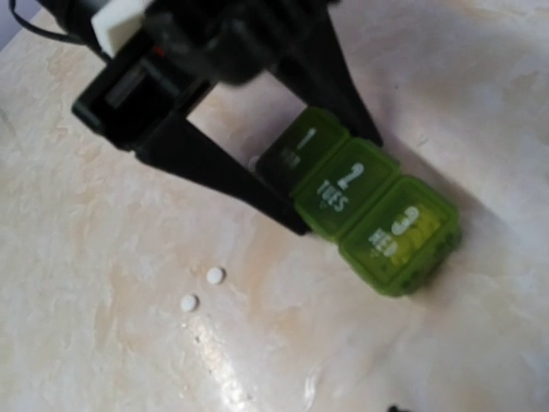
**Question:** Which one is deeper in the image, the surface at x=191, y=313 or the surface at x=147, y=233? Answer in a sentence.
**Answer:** The more distant is the surface at x=147, y=233.

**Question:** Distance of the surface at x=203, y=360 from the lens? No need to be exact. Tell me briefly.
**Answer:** Close to 0.19 m.

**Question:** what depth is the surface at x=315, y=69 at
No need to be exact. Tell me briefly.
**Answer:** Somewhere near 0.16 m.

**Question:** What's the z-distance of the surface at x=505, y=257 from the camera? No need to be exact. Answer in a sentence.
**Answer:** It's roughly 0.15 m from the lens.

